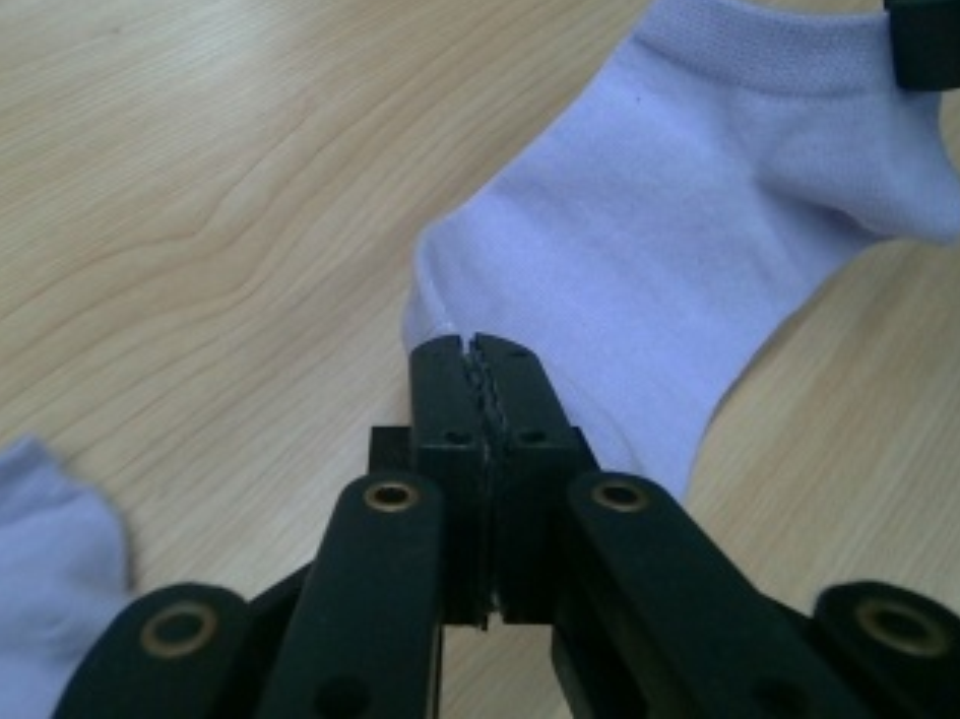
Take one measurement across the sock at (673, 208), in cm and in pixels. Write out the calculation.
Real size ≈ 8.0 cm
Edge pixels: (570, 107), (785, 318)
Apparent size = √((785 - 570)² + (318 - 107)²) = 301 px
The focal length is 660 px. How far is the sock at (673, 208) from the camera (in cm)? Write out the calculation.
Depth = focal length · real size / apparent size = 660 · 8.0 / 301 = 17.5 cm
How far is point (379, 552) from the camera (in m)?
0.064
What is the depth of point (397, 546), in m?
0.065
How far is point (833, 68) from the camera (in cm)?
14.7
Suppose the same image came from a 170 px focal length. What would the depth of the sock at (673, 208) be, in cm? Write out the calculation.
Depth = focal length · real size / apparent size = 170 · 8.0 / 301 = 4.5 cm
